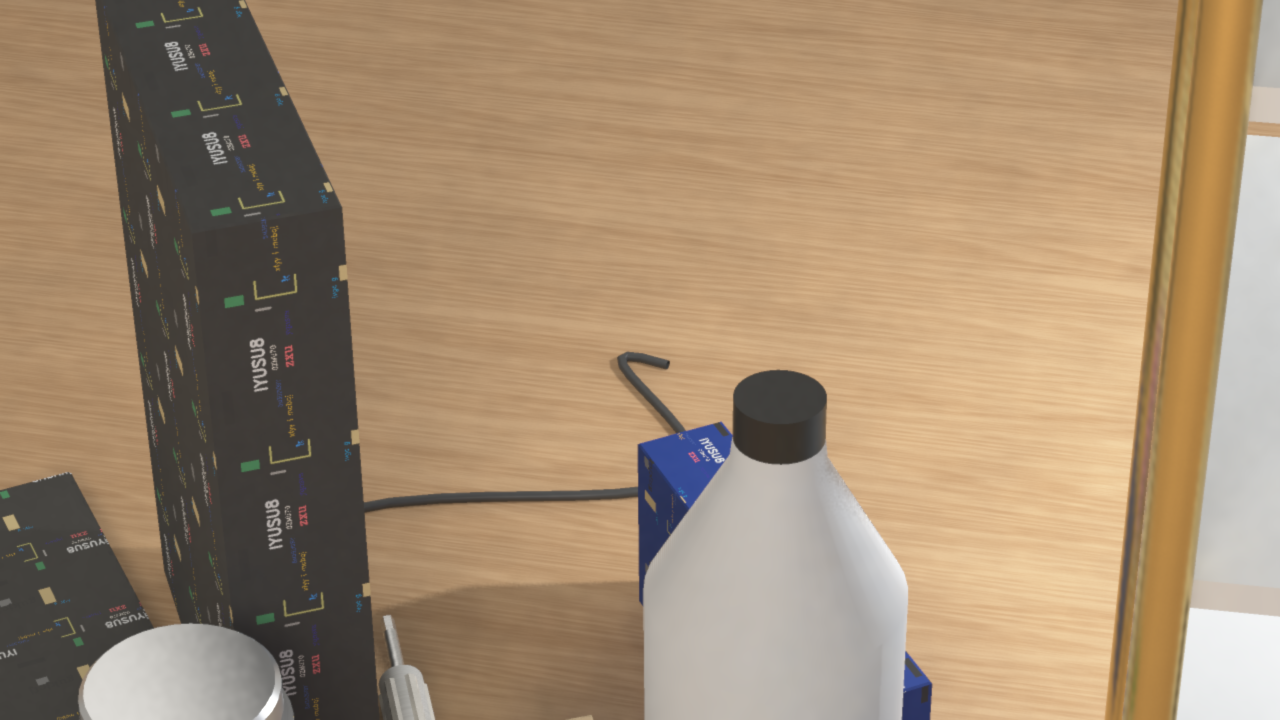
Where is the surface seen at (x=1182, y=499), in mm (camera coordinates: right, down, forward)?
(149, 38, 851)

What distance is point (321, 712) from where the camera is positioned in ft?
3.997

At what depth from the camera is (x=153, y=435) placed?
134.3cm

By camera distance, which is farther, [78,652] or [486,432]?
[486,432]

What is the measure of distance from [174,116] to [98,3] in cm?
11.2

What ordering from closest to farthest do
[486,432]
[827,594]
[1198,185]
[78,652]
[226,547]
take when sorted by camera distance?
[1198,185] < [827,594] < [226,547] < [78,652] < [486,432]

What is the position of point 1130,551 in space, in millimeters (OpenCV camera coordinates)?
(187, 73, 1181)

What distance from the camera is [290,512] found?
1.160 meters

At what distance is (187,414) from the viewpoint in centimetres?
119.8

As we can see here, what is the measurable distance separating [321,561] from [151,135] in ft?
0.570

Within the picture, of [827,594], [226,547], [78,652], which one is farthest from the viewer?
[78,652]

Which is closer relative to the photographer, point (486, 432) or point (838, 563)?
point (838, 563)

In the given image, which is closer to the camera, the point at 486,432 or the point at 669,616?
the point at 669,616

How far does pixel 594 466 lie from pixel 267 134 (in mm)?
384

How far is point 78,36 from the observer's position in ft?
6.006

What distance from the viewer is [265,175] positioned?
1.111 meters

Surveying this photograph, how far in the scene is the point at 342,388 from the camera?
1.137 metres

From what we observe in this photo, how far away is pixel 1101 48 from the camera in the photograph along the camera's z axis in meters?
1.809

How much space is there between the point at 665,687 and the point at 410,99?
80.0 cm

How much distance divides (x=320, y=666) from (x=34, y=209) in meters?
0.546

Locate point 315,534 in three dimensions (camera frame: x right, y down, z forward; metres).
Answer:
(-0.123, 0.066, 1.169)

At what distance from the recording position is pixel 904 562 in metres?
1.413

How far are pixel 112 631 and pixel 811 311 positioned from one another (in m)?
0.415
